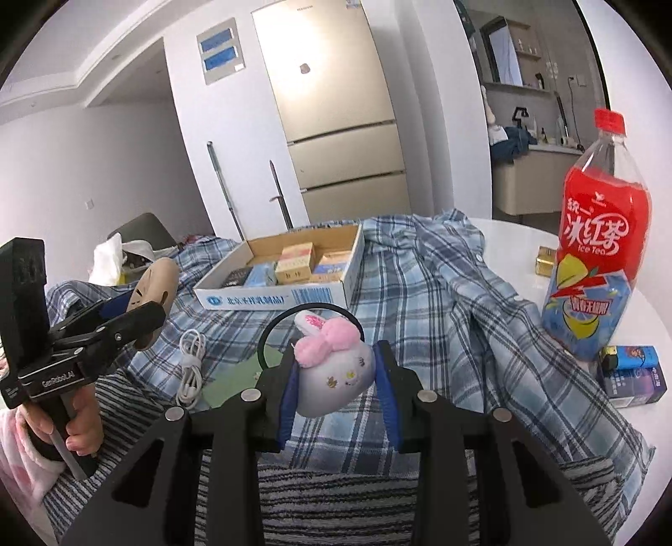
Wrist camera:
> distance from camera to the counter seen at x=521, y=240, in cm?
35.8 centimetres
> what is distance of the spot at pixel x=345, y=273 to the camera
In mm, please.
304 millimetres
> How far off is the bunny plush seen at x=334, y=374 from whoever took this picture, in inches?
3.9 inches
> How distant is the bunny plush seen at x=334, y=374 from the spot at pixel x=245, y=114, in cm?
187.5 centimetres
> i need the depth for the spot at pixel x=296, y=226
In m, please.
1.834 metres
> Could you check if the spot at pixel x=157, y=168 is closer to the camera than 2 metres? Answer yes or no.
no
